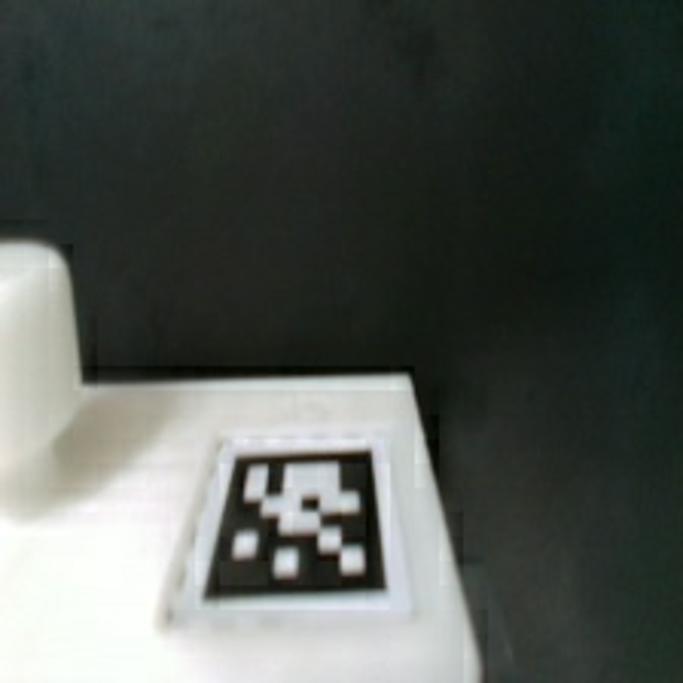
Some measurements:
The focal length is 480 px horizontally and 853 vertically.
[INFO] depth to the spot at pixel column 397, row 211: 8.2 cm
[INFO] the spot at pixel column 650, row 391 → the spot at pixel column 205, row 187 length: 8.2 cm
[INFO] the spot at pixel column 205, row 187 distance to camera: 8.0 cm
